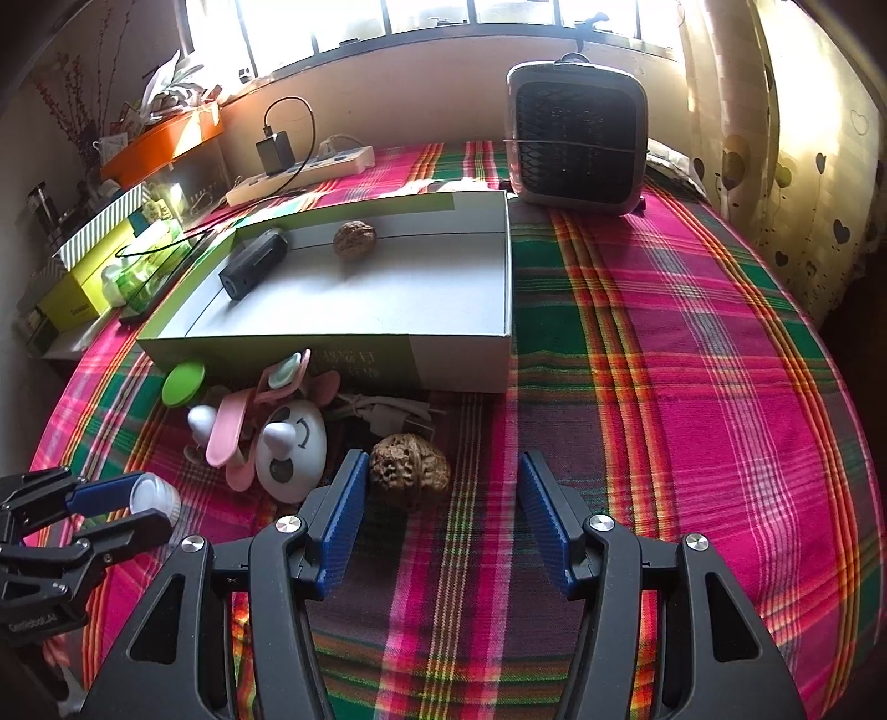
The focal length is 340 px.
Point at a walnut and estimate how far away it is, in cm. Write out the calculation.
Position in the image: (408, 471)
Edge pixels: (370, 472), (449, 472)
Apparent span = 449 - 370 = 79 px
True span ≈ 2.8 cm
Distance = focal length * true span / apparent span = 340 * 2.8 / 79 = 12.1 cm
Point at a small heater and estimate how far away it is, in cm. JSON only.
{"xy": [577, 116], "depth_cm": 18.4}
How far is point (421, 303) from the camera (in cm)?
19.1
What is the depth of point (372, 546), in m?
0.11
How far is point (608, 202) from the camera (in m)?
0.23
